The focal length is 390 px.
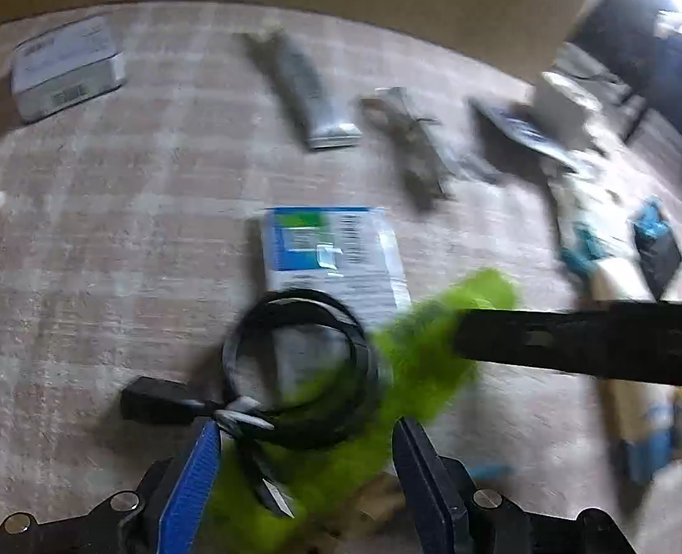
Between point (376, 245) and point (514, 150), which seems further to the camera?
point (514, 150)

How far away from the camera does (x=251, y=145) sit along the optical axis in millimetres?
162

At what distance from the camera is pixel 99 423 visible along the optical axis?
0.327 ft

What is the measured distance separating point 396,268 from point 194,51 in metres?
0.165

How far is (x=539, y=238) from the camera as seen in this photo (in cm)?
19.8

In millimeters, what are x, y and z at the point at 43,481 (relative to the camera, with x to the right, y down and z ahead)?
(-98, 65, 84)

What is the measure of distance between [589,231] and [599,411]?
0.110m

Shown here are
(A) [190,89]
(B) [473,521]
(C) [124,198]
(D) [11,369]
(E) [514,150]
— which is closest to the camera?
(B) [473,521]

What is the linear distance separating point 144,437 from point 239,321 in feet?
0.165

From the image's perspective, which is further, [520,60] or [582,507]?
[520,60]

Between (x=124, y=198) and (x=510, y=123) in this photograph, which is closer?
(x=124, y=198)

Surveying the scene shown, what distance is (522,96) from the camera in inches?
10.58

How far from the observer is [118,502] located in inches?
2.38

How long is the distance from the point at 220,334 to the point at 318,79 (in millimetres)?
143

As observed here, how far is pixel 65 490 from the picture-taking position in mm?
86

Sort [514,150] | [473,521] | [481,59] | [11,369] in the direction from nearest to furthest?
[473,521], [11,369], [514,150], [481,59]

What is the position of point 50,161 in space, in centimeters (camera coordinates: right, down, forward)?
(-12.7, -5.7, 13.0)

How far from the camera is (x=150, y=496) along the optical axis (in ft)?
0.213

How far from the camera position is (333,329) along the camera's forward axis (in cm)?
13.1

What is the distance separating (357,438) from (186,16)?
10.28 inches

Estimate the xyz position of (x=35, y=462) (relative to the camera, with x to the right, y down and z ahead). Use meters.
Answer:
(-0.102, 0.059, 0.086)

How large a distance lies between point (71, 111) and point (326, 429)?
186 millimetres

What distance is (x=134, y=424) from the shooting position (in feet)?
0.340
